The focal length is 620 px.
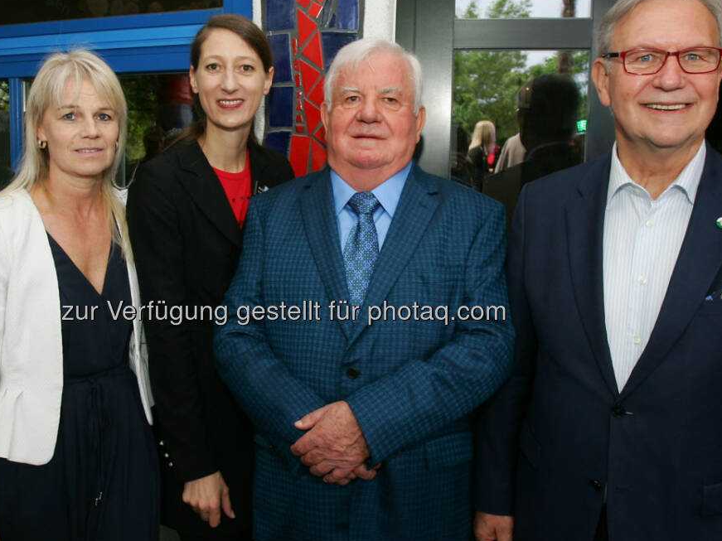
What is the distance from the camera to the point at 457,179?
244 centimetres

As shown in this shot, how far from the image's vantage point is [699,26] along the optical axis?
1.41 metres

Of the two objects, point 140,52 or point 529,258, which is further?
point 140,52

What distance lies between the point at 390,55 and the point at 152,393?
3.56 feet

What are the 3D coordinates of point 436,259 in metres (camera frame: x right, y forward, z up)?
(0.18, 1.55, 0.03)

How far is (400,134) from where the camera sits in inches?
62.1

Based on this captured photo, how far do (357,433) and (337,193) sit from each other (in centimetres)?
61

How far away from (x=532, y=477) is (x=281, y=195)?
3.08 ft

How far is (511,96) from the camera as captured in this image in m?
2.38

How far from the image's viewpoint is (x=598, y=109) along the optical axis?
2332mm

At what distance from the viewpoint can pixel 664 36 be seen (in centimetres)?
141

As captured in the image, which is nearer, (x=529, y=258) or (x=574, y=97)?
(x=529, y=258)

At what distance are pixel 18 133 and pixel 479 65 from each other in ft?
7.06

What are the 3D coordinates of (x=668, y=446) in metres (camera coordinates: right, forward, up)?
(0.63, 1.39, -0.36)

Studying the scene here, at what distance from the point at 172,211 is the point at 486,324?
2.81ft

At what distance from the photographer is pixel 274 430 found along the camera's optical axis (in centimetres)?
150

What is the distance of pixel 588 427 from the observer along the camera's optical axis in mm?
1444

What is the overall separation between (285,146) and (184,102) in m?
0.67

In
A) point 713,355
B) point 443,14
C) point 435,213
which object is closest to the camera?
point 713,355

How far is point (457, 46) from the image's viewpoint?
7.75 feet

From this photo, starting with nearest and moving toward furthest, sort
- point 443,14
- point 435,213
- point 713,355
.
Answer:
point 713,355 < point 435,213 < point 443,14

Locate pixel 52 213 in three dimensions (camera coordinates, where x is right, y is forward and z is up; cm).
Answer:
(-82, 157, 15)
